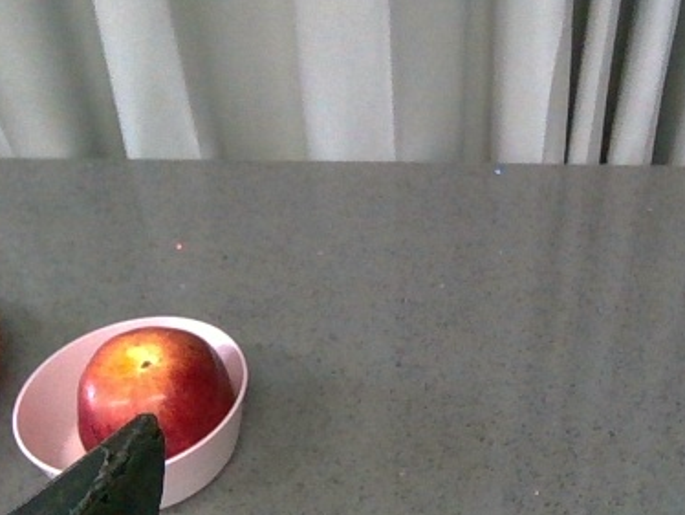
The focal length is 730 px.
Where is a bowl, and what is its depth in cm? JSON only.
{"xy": [48, 398], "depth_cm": 40.1}
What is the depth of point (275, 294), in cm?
54.0
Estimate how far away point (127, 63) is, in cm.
69.7
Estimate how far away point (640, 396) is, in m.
0.442
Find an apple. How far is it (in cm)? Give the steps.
Position in the image: (162, 371)
Edges: (79, 384), (234, 398)
Span in pixels = sqrt((234 - 79)**2 + (398 - 384)**2) = 156 px
Actual span ~ 7.7 cm
Depth = focal length * actual span / span in pixels = 730 * 7.7 / 156 = 36.0 cm
